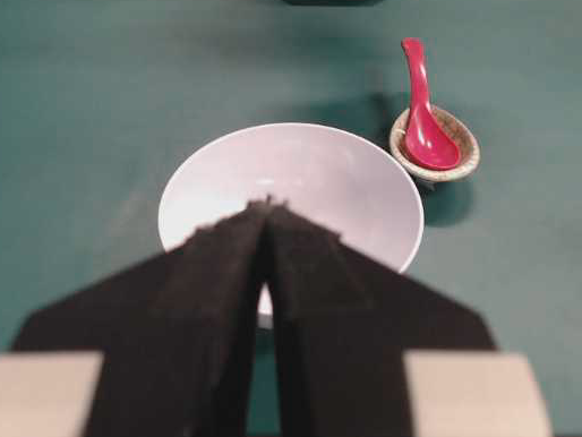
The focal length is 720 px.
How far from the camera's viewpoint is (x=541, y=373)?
377 mm

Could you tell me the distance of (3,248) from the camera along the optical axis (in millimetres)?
432

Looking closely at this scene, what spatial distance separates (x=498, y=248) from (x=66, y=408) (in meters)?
0.406

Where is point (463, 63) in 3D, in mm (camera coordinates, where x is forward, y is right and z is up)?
(558, 133, 119)

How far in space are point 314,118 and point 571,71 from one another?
0.667 ft

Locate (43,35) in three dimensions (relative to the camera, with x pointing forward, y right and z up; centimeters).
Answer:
(57.9, -20.3, 15.0)

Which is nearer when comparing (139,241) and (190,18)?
(139,241)

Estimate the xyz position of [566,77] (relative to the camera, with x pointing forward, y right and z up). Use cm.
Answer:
(54.8, 20.8, 10.6)

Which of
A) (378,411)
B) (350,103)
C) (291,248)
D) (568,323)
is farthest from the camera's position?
(350,103)

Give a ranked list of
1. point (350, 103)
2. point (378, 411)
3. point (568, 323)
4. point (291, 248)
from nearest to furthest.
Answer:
point (378, 411)
point (291, 248)
point (568, 323)
point (350, 103)

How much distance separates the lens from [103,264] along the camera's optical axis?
0.425 metres

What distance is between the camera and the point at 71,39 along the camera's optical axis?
57.5 cm

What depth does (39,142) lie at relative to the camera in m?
0.496

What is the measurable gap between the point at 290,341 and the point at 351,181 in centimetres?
37.8

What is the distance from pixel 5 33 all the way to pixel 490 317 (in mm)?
439

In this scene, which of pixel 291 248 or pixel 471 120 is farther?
pixel 471 120

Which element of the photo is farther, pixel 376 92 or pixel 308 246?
pixel 376 92

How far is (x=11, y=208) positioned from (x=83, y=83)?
0.130m

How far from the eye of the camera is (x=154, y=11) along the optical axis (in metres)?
0.604

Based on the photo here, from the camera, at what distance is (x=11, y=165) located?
0.480 m

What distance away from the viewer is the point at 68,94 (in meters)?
0.529

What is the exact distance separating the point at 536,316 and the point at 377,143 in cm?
16.2

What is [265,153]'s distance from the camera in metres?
0.449
